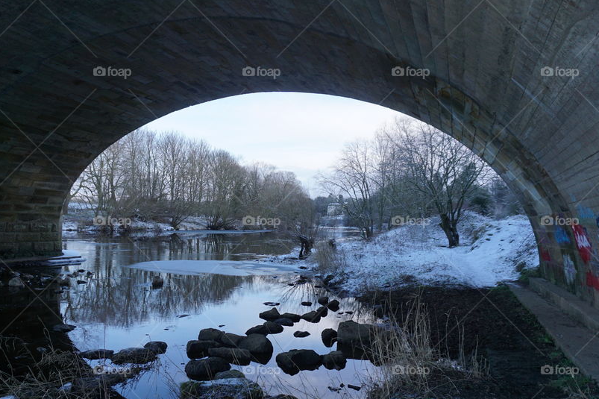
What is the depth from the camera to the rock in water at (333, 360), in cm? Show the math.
Edges: (322, 361), (346, 361)
Actual span across the view ≈ 32.7 cm
Span in pixels = 346 − 322 = 24 px
Focal length ≈ 430 px
Distance = focal length × actual span ÷ span in pixels = 430 × 32.7 ÷ 24 = 585.9 cm
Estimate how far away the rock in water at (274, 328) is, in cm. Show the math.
Edges: (263, 326), (283, 326)
Actual span across the view ≈ 34.1 cm
Span in pixels = 283 − 263 = 20 px
Distance = focal length × actual span ÷ span in pixels = 430 × 34.1 ÷ 20 = 733.1 cm
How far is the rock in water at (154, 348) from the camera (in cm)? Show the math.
Edges: (143, 346), (167, 346)
Actual span across the view ≈ 34.8 cm
Span in pixels = 167 − 143 = 24 px
Distance = focal length × actual span ÷ span in pixels = 430 × 34.8 ÷ 24 = 623.5 cm
